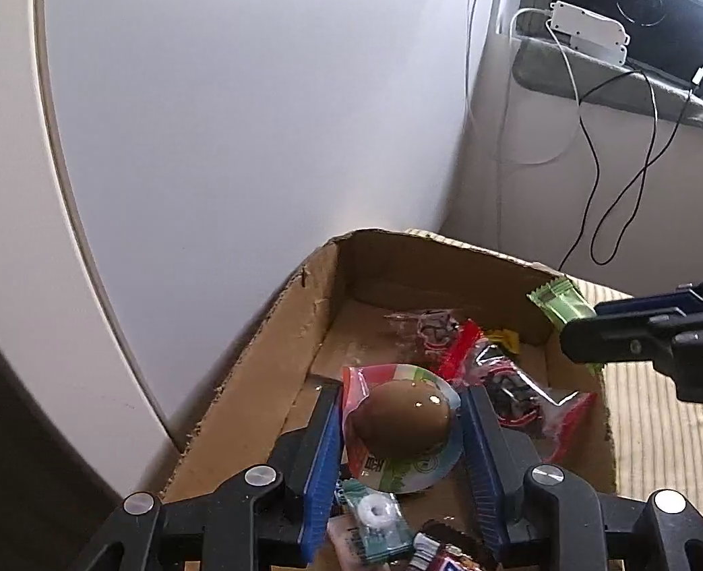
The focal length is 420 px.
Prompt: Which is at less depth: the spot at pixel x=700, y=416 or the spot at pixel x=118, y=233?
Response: the spot at pixel x=118, y=233

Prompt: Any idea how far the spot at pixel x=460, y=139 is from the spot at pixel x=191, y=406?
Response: Straight line: 539 mm.

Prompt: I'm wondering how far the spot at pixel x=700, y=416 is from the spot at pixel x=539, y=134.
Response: Roughly 484 mm.

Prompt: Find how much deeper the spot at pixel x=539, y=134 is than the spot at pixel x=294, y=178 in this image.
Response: Close to 353 mm.

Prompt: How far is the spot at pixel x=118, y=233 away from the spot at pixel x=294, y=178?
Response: Estimated: 110 mm.

